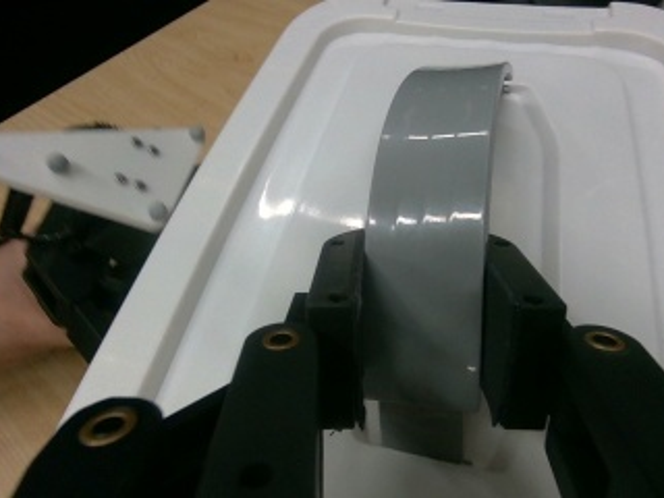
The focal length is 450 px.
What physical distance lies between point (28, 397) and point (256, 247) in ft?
0.72

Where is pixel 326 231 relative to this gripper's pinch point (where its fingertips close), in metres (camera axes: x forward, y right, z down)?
(0.058, -0.020, -0.013)

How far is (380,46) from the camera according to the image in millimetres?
228

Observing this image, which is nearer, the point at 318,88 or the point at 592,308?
the point at 592,308

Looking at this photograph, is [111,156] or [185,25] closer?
[111,156]

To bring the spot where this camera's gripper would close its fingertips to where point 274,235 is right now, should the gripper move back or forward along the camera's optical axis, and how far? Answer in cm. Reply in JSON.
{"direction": "forward", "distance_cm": 6.0}

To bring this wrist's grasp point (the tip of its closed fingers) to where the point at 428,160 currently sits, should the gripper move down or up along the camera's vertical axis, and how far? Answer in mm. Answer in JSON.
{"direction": "up", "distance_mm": 26}

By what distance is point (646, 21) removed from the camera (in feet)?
0.68

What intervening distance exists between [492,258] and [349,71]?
160mm

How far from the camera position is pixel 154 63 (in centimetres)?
52.5

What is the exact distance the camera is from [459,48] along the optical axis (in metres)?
0.22

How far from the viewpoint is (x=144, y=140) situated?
18.8 centimetres

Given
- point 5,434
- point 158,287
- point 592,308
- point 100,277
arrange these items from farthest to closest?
point 5,434 > point 100,277 > point 158,287 > point 592,308

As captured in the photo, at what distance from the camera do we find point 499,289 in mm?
79

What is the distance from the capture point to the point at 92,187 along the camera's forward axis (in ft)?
0.54

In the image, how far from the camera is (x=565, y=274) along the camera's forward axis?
145mm

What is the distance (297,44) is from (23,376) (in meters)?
0.27

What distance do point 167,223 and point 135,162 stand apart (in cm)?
2.7

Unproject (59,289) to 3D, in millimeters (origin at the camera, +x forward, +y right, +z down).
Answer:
(199, -114, 17)

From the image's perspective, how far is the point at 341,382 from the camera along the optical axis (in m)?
0.08

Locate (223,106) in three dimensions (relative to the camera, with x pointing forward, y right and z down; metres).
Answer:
(0.450, -0.105, -0.139)

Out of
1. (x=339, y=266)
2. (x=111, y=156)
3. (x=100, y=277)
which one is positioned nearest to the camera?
(x=339, y=266)

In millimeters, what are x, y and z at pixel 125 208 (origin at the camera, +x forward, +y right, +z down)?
(169, -74, -15)

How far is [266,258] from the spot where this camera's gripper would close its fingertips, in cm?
6.9

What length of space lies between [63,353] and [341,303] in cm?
29.5

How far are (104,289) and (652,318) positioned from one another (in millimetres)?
211
